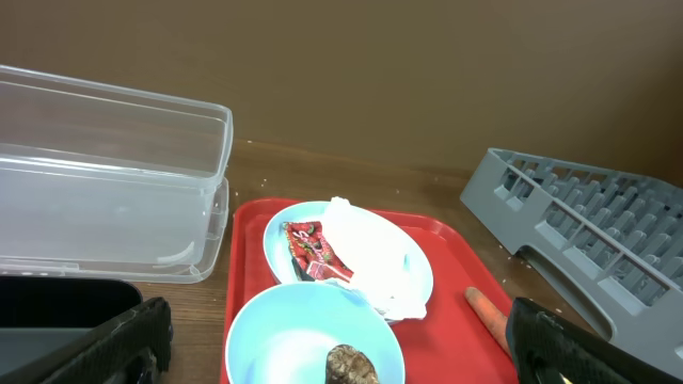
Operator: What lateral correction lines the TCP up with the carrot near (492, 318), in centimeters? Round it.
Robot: About 15 centimeters to the right, I think.
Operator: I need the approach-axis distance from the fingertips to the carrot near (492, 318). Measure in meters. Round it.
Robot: 0.18 meters in the pointing direction.
